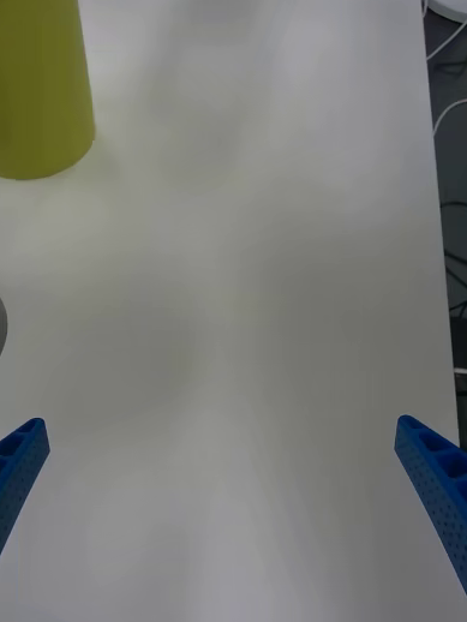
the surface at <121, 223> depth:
0.532 m
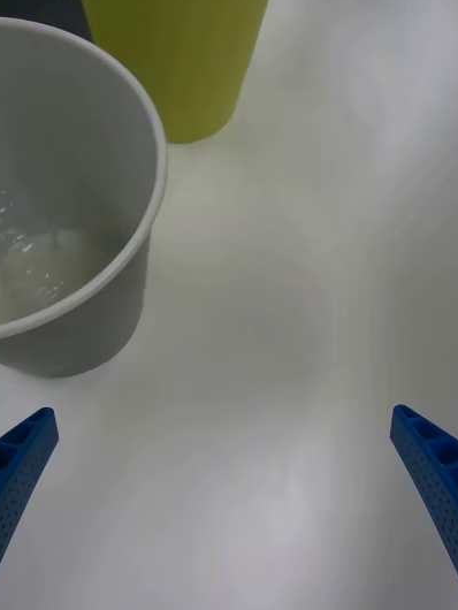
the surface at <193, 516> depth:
0.402 m
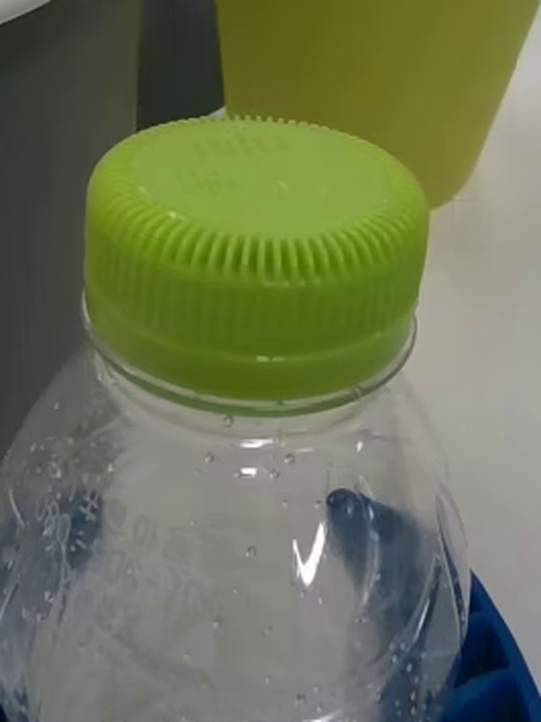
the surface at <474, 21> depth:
0.362 m
